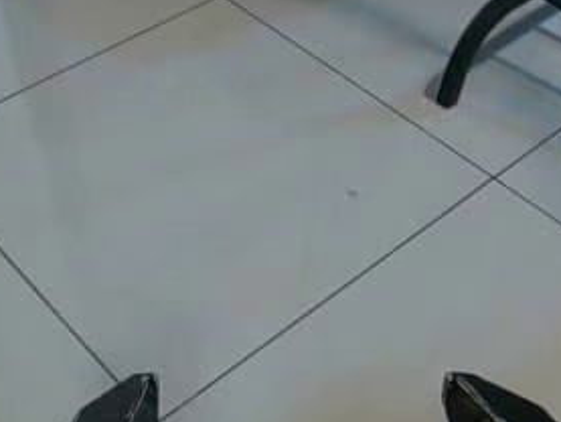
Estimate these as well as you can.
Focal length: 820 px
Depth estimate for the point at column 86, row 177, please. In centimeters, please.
100.1

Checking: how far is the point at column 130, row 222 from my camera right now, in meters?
0.957

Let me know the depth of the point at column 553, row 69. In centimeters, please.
120.0

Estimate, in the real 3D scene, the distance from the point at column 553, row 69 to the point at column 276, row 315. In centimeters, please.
59.4

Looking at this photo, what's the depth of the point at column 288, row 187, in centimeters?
100.7

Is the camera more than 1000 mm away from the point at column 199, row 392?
No

